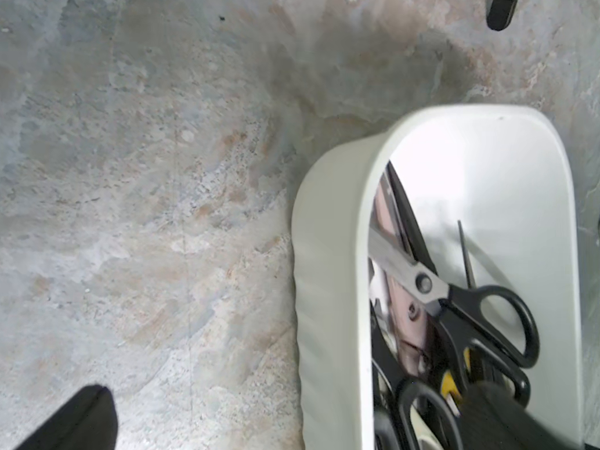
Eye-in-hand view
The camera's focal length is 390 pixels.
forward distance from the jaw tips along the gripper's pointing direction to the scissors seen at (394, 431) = 5 centimeters
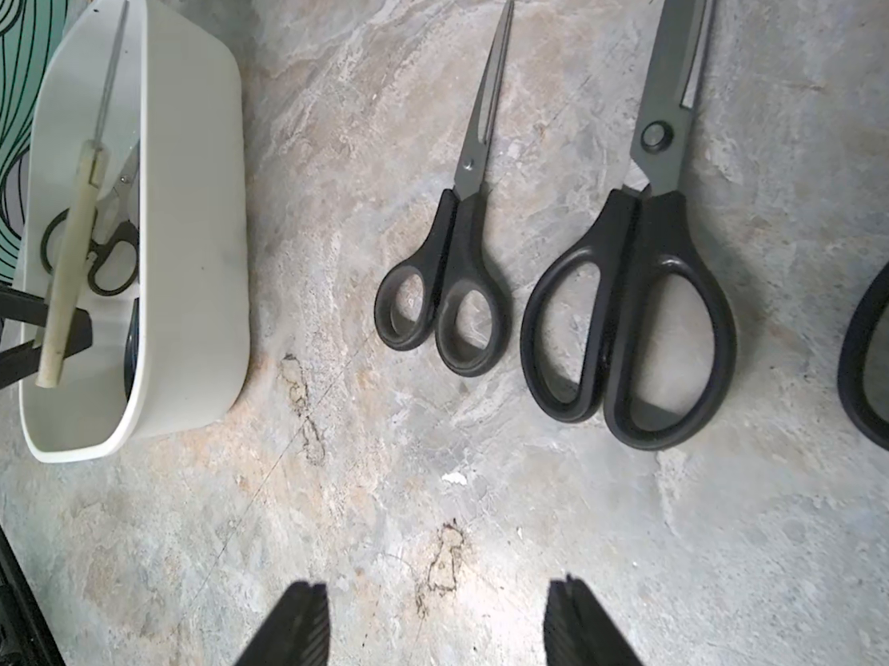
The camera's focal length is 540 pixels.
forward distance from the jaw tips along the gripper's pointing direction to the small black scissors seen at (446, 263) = 14 centimeters
